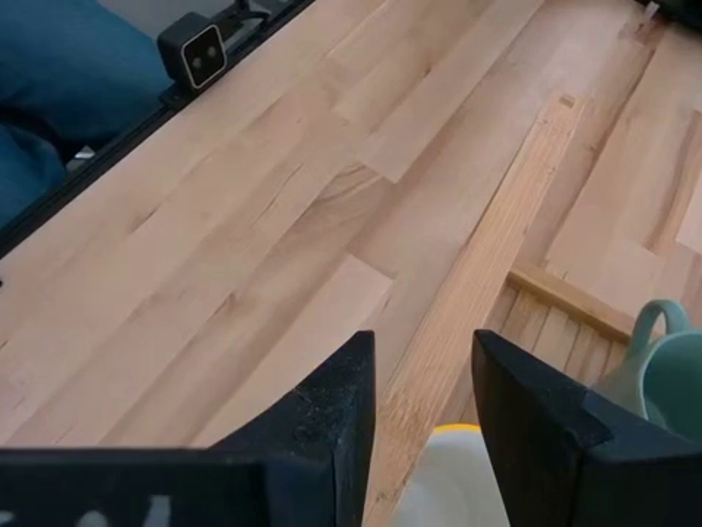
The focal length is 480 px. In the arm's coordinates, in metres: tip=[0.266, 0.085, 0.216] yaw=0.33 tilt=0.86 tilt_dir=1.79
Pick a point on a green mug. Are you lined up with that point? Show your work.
Green mug: pixel (691, 381)
Where the gripper would land, going straight down: (389, 407)
Error right in the image ~ 0.208 m
Error up in the image ~ 0.043 m
Image right, in the arm's axes = (cos(yaw), sin(yaw)) = (cos(0.33), sin(0.33)) = (0.946, 0.324)
Image up, in the arm's axes = (-sin(yaw), cos(yaw)) = (-0.324, 0.946)
Move = error right * image right + error up * image up = 0.208 * (0.946, 0.324) + 0.043 * (-0.324, 0.946) = (0.183, 0.108) m
New position = tip + move = (0.266, 0.085) + (0.183, 0.108) = (0.449, 0.193) m
Distance to move = sqrt(0.183**2 + 0.108**2) = 0.212 m
Lined up (within 0.02 m)? 0.212 >= 0.02, so no
